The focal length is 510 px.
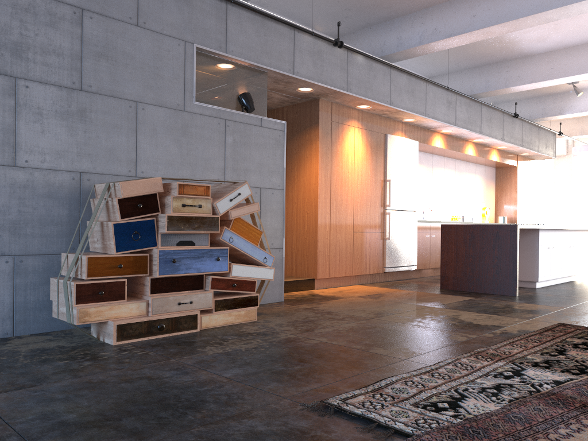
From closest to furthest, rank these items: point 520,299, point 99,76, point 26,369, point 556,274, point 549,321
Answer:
1. point 26,369
2. point 99,76
3. point 549,321
4. point 520,299
5. point 556,274

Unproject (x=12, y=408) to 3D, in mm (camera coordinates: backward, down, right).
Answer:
(-2424, 843, -1445)

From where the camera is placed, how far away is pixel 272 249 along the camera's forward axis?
19.5 feet

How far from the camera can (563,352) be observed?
360 cm

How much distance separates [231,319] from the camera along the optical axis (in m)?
4.57

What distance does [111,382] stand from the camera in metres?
2.84

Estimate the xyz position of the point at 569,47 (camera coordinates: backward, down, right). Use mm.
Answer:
(-8510, -3083, 4252)

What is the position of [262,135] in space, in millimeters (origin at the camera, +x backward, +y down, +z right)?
(-5805, -1094, -605)

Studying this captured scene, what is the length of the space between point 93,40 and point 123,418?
3.43 metres

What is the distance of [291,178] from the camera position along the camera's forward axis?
298 inches

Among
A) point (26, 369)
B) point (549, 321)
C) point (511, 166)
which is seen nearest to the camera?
point (26, 369)

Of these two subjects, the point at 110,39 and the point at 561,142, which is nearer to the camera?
the point at 110,39

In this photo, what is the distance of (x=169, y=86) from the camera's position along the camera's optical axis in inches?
194

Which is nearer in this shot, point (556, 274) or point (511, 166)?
point (556, 274)

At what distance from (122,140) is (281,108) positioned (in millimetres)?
3533

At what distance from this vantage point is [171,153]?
16.3 ft

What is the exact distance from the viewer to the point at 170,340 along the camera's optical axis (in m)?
3.92

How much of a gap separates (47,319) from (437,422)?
10.9 ft

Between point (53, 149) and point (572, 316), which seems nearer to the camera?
point (53, 149)

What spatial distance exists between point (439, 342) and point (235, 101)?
3411 millimetres

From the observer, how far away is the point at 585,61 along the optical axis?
27.4ft

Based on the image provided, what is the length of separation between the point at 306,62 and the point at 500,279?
3857 mm

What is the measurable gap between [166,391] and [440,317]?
3.15m
